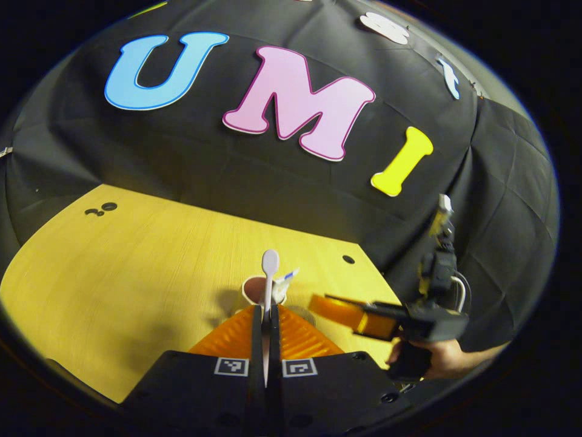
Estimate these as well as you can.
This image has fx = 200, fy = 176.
**Please tell me whether the bench at (123, 273) or point (140, 128) is farther from the camera.**
Point (140, 128)

**Please tell me whether point (172, 96) or point (197, 329) is farther from the camera.**
Point (172, 96)

**Please tell me whether point (237, 240) or point (139, 271) is farther from the camera.**
Point (237, 240)

**Tell me how far into the scene point (247, 189) sits, measured from the camera.**
Around 55.3 cm

**I want to know how far point (234, 179) is from the camera.**
Around 52.4 cm

**Could you tell me how far apart point (237, 240) and the bench at (123, 273) really are?**
Around 31.9 cm

**In the actual world, point (234, 179) is how far from point (140, 128)?**
Around 33.1 cm

